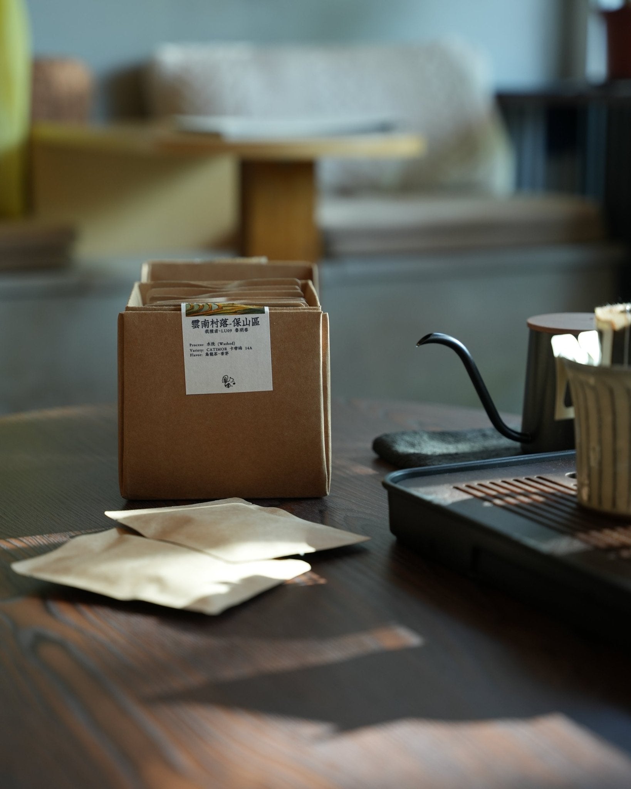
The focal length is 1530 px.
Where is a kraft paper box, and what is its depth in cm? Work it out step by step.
Position in the image: (229, 417)
Edge pixels: (118, 341), (329, 462)
Size in pixels = √((329 − 118)² + (462 − 341)²) = 243 px
True size ≈ 15.3 cm
Distance from the camera = focal length × true size / size in pixels = 1530 × 15.3 / 243 = 96.3 cm
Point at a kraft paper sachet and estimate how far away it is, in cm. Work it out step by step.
Position in the image: (158, 571)
Edge pixels: (15, 562), (309, 569)
Size in pixels = √((309 − 15)² + (569 − 562)²) = 294 px
True size ≈ 16.2 cm
Distance from the camera = focal length × true size / size in pixels = 1530 × 16.2 / 294 = 84.3 cm
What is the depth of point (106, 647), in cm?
79.0
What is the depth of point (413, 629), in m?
0.804
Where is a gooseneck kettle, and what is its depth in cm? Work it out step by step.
Position in the image: (538, 385)
Edge pixels: (528, 319), (547, 451)
Size in pixels = √((547 − 528)² + (451 − 319)²) = 133 px
True size ≈ 8.8 cm
Distance from the camera = focal length × true size / size in pixels = 1530 × 8.8 / 133 = 101.2 cm
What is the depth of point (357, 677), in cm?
76.1
